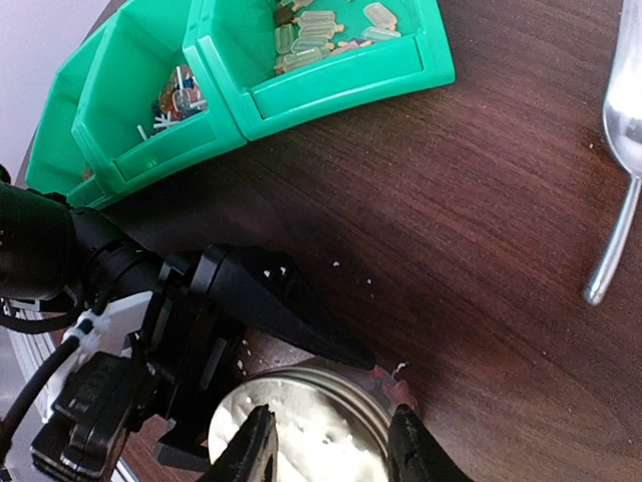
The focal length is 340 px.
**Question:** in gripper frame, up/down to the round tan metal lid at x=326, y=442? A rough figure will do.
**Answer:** Down 2 centimetres.

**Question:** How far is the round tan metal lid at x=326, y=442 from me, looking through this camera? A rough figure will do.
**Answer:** 11 centimetres.

